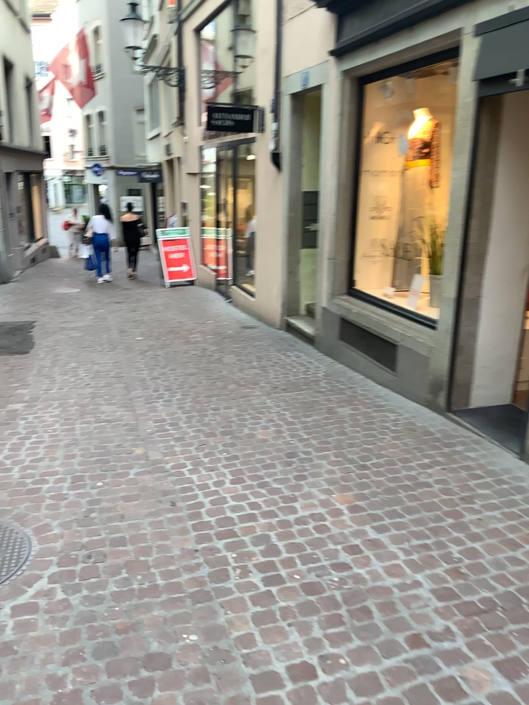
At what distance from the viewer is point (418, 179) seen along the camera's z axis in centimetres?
471

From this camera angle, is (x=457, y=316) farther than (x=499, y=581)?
Yes

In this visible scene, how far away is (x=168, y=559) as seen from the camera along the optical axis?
2617 mm

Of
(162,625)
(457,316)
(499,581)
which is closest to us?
(162,625)

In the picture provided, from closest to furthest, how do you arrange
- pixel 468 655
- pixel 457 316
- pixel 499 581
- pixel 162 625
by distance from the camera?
pixel 468 655, pixel 162 625, pixel 499 581, pixel 457 316

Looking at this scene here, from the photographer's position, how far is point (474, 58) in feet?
11.9

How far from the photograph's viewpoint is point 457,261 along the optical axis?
400cm

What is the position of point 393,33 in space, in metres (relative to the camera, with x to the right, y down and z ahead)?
(0.97, -2.32, 4.36)

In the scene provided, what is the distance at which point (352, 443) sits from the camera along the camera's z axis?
12.6ft

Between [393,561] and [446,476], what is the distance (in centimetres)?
92

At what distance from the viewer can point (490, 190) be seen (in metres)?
3.88

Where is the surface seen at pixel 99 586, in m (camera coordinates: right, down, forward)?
(-0.68, 1.00, 2.42)

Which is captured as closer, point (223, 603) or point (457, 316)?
point (223, 603)

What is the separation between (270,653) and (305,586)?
0.39 m

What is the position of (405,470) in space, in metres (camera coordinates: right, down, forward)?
(0.83, 0.74, 3.41)

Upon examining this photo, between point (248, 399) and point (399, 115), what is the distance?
104 inches

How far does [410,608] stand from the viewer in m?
2.26

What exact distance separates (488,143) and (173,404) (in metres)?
2.95

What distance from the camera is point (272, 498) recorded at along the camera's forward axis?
3.15 meters

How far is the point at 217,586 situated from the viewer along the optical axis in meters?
2.42

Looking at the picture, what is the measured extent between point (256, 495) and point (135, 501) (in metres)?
0.65

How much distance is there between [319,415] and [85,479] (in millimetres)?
1777

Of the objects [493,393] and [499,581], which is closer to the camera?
[499,581]
